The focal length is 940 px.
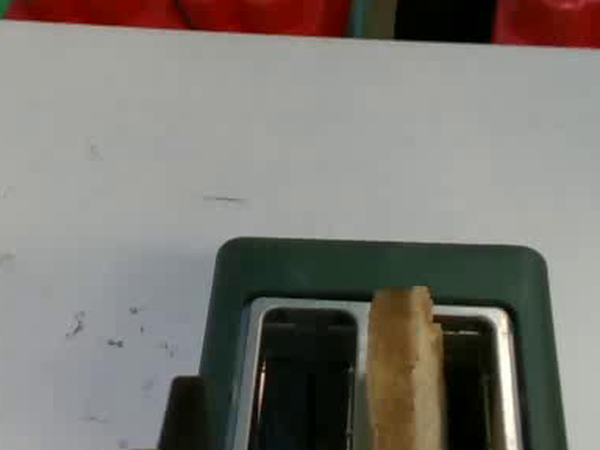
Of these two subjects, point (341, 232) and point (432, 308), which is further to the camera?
point (341, 232)

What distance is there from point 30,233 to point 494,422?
35.6 centimetres

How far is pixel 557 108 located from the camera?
2.118 feet

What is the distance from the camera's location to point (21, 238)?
583 millimetres

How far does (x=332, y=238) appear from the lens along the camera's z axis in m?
0.577

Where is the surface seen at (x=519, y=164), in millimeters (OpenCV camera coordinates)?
(139, -38, 612)

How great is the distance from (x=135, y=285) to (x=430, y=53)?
280mm

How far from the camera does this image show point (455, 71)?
0.674 meters

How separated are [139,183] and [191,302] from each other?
10.5 cm

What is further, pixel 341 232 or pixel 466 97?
pixel 466 97

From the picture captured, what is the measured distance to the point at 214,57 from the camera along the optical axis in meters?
0.692

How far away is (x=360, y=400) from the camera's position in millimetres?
322

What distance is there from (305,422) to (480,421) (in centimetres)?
8.5

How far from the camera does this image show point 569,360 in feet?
1.697

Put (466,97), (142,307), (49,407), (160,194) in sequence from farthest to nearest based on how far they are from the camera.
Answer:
1. (466,97)
2. (160,194)
3. (142,307)
4. (49,407)

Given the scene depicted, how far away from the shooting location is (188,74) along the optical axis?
2.234ft

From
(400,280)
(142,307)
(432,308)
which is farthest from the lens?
(142,307)

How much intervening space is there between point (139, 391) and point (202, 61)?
27.8 cm

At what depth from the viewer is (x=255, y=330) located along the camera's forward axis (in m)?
0.344

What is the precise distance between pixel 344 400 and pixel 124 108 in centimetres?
35.0

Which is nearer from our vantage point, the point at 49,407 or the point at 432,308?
the point at 432,308

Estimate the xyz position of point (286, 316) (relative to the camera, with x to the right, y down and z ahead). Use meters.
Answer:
(-0.005, 0.034, 0.351)

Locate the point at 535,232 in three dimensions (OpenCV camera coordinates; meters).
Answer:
(0.140, 0.004, 0.575)
